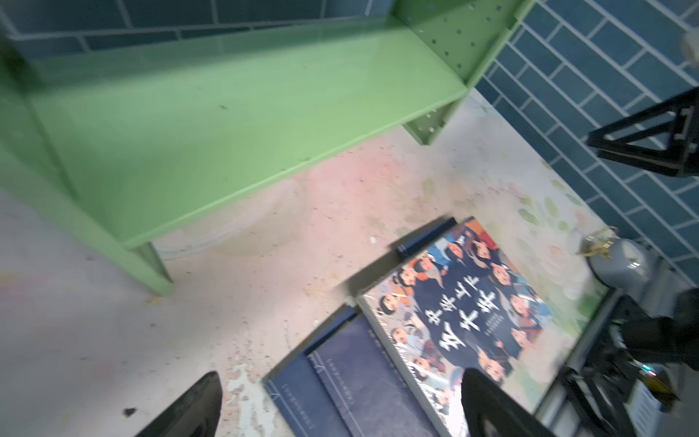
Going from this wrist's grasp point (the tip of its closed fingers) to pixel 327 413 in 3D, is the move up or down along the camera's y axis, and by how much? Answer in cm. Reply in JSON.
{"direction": "down", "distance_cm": 12.4}

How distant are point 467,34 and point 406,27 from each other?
4.33 inches

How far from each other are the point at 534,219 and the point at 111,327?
700 mm

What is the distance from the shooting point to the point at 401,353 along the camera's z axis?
0.280 metres

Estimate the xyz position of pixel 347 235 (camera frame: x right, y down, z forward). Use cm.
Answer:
(1.2, -0.4, 37.4)

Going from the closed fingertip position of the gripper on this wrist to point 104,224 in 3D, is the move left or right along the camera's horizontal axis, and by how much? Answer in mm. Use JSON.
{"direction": "left", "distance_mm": 167}

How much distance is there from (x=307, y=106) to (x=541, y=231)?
20.07 inches

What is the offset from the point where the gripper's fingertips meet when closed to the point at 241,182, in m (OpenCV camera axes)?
(-0.085, -0.096, 0.121)

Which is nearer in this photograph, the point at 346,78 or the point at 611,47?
the point at 346,78

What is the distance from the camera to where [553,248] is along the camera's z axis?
0.484m

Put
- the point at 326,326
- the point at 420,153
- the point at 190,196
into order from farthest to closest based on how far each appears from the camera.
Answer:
1. the point at 420,153
2. the point at 326,326
3. the point at 190,196

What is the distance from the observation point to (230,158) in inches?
8.74

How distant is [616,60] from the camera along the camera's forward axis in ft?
1.663

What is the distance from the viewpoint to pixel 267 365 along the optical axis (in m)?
0.277

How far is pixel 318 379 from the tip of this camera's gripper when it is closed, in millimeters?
206

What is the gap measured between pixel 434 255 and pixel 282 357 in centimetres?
23.6

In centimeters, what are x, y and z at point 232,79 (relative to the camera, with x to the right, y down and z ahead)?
(-11.5, -16.0, 26.4)

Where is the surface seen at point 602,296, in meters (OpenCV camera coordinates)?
(0.501, 0.101, 0.465)

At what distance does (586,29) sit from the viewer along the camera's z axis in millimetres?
522

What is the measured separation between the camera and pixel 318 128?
0.880 ft

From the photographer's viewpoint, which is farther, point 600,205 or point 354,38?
point 600,205

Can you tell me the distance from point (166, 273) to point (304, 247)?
0.166m

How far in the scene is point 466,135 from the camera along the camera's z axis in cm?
56.6

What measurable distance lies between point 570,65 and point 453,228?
1.751 ft

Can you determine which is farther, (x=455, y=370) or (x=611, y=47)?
(x=611, y=47)

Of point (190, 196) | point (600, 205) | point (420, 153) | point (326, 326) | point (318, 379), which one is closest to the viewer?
point (190, 196)

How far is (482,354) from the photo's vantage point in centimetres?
30.6
